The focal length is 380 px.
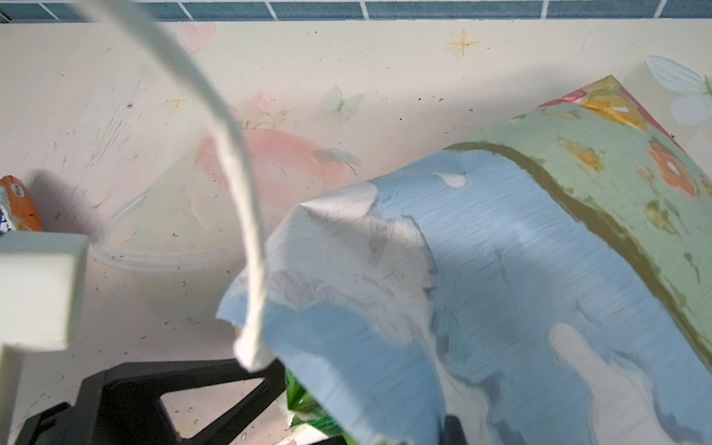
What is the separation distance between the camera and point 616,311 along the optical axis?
119 millimetres

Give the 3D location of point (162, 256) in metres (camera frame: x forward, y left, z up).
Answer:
(0.408, 0.176, -0.031)

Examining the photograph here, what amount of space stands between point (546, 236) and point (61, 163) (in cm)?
53.1

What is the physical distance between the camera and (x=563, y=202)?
0.472 feet

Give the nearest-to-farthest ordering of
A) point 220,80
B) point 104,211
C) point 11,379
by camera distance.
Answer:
point 11,379 < point 104,211 < point 220,80

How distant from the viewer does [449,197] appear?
0.463 feet

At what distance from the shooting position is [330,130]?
417 millimetres

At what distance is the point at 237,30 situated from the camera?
0.504m

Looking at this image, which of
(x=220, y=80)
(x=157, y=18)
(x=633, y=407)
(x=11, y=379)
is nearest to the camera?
(x=633, y=407)

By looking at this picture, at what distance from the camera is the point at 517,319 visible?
0.388ft

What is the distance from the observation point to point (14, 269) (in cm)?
11.8

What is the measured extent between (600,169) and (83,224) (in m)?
0.475

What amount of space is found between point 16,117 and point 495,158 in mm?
607

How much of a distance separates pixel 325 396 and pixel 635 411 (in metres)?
0.096

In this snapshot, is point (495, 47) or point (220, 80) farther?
point (220, 80)

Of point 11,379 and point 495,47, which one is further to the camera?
point 495,47

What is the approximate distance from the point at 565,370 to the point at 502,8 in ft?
1.394

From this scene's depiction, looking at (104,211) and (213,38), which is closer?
(104,211)

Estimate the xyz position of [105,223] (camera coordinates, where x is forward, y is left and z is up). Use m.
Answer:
(0.441, 0.242, -0.001)

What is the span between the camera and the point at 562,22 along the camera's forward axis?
0.384 metres

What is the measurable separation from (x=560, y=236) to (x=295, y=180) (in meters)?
0.304

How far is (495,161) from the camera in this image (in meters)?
0.153

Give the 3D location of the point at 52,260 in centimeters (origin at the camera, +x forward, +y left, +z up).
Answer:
(12.1, 7.9, -0.9)
